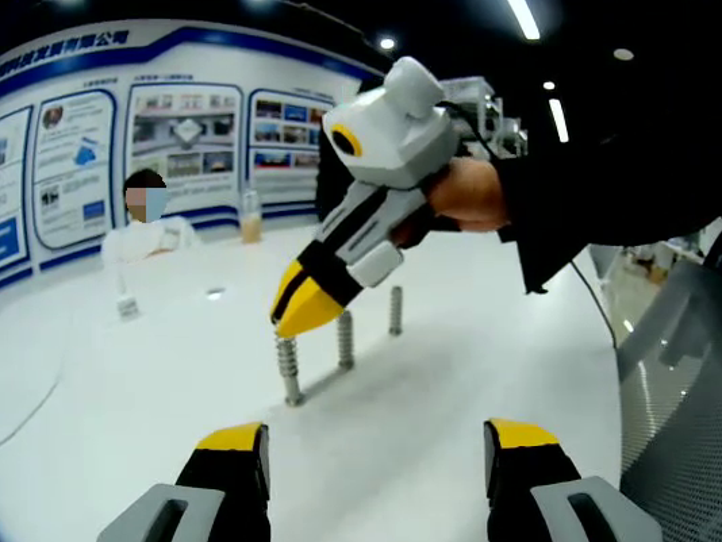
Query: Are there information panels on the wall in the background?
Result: Yes, there are panels with text and pictures on the wall.
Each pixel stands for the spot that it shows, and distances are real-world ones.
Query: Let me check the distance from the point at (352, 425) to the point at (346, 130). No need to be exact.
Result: 21 cm
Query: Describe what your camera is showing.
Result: A hand holds a white, black and yellow gripper device over a white table with three upright metal posts that look like screws or springs, while a person in white sits across the table in front of a wall of information panels.
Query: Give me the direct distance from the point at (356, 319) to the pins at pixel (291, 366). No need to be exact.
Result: 18 cm
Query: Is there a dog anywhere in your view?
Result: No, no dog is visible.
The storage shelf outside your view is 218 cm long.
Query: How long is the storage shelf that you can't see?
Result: 218 cm
